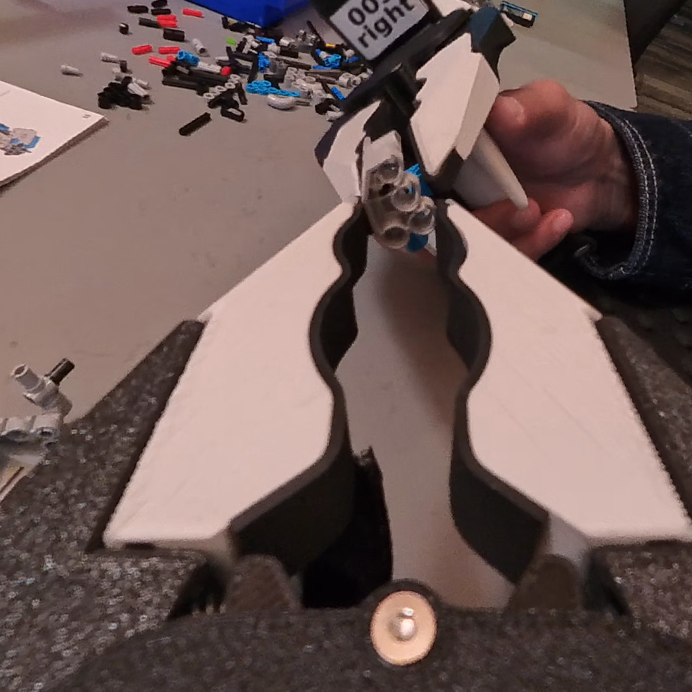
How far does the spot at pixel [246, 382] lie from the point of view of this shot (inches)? 3.4
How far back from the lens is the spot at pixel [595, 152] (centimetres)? 26.9
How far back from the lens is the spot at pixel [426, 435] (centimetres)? 24.9
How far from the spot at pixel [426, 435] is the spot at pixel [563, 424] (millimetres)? 175
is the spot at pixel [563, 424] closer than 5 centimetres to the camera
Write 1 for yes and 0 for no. 0
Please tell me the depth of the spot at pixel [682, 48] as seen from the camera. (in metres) 3.647
